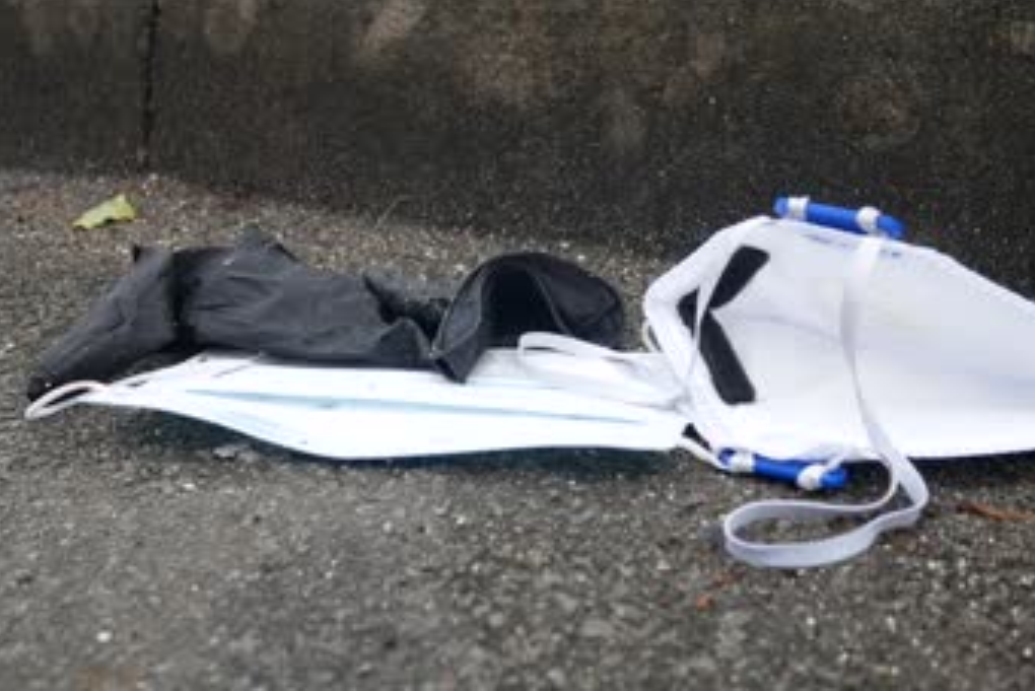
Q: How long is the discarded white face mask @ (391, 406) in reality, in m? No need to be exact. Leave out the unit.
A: 0.18
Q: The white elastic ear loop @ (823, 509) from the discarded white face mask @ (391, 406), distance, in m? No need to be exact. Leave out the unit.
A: 0.13
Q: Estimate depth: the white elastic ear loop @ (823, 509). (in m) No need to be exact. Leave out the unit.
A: 0.52
